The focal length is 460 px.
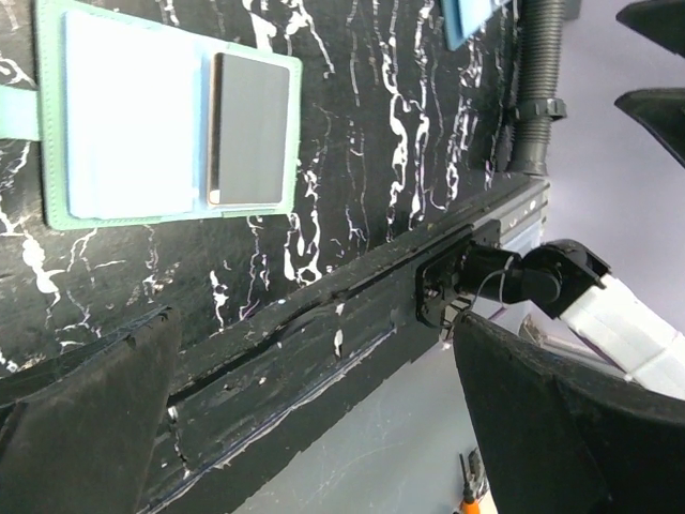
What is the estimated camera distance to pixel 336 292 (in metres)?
0.41

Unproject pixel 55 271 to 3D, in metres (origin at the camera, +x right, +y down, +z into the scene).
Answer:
(-0.143, 0.007, 0.223)

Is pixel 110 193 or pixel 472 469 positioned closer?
pixel 110 193

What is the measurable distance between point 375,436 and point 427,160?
0.30 meters

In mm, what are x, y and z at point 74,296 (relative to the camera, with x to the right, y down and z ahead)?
(-139, 20, 233)

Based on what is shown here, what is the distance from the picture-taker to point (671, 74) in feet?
2.02

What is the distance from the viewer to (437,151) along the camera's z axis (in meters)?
0.48

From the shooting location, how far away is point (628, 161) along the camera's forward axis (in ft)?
2.25

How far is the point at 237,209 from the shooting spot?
28.9 cm

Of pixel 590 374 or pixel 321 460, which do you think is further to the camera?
pixel 321 460

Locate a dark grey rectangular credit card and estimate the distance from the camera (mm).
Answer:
(249, 129), 281 mm

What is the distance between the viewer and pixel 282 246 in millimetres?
341

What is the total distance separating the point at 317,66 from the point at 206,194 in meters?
0.13

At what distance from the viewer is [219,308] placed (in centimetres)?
30.9

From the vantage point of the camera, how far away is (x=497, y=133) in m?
0.59

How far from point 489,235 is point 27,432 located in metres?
0.61

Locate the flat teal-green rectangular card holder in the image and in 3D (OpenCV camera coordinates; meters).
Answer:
(166, 118), at (-0.094, -0.074, 0.243)

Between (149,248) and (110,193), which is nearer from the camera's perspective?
(110,193)

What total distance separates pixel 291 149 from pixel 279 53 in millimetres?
62
